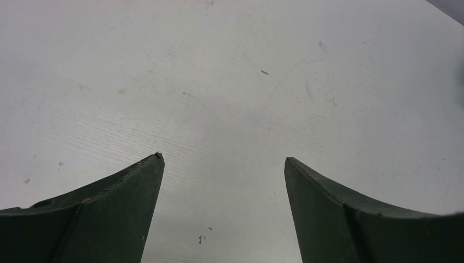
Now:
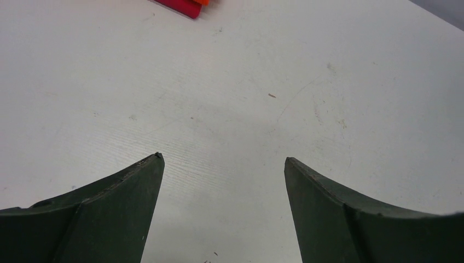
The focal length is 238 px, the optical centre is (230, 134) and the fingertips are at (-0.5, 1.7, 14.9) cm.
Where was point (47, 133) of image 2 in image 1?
[29, 107]
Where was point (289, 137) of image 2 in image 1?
[281, 114]
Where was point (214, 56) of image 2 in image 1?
[206, 29]
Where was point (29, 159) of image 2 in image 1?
[10, 134]
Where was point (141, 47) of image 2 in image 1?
[128, 18]
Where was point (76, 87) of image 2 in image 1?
[59, 58]
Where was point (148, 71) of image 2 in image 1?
[136, 43]
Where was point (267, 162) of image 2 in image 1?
[260, 138]
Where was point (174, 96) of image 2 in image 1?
[165, 70]
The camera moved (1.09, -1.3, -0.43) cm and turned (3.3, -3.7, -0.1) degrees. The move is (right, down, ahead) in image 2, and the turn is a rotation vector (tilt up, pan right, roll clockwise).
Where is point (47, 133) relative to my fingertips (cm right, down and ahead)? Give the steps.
Same point in image 1: (29, 107)
Lens distortion: small
Without the rotation = (29, 107) rotated by (-3.3, 3.7, 0.1) degrees = (55, 121)
Shift in y = 121 − 133 = -12 px
Pixels from centre = 121 − 134 = -13 px
Depth = (focal length × move down − pixels from centre × move ahead) ÷ shift = (238 × (-1.3) − (-13) × (-0.43)) ÷ (-12) = (-309.4 − 5.59) ÷ (-12) = -314.99 ÷ (-12) = 26.2 cm
Right of the camera ≈ -20.5 cm
Down from the camera ≈ -0.1 cm
From the fingertips = (right, down, depth) − fingertips = (-20.5, -0.1, 26.2) − (-0.5, 1.7, 14.9) = (-20.0, -1.8, 11.3) cm
If I closed now, would that point be between the fingertips? no
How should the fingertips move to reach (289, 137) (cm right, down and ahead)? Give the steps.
Same point in image 1: (281, 114)
Lens distortion: small
Without the rotation = (281, 114) rotated by (-3.3, 3.7, 0.1) degrees = (297, 128)
Shift in y = 128 − 137 = -9 px, too small to triangulate
Depth by eye ≈ 34.3 cm
Right of the camera = (x − centre x) × depth ÷ focal length = (289 − 230) × 34.3 ÷ 238 = 8.5 cm
Down from the camera = (y − centre y) × depth ÷ focal length = (137 − 134) × 34.3 ÷ 238 = 0.4 cm
From the fingertips = (right, down, depth) − fingertips = (8.5, 0.4, 34.3) − (-0.5, 1.7, 14.9) = (9.0, -1.3, 19.4) cm
If I closed now, would that point be between the fingertips? no
